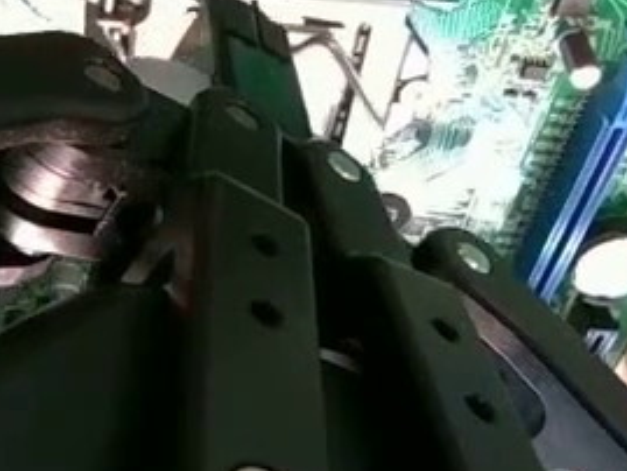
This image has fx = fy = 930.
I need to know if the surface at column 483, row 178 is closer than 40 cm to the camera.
Yep.
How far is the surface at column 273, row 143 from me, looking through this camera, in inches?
4.8 in.
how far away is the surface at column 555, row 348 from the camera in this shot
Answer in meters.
0.117 m.
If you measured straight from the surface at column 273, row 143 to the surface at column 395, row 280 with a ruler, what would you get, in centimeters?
3.0 cm.
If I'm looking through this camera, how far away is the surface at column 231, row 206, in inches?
3.9 in.
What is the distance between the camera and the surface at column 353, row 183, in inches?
5.0 in.
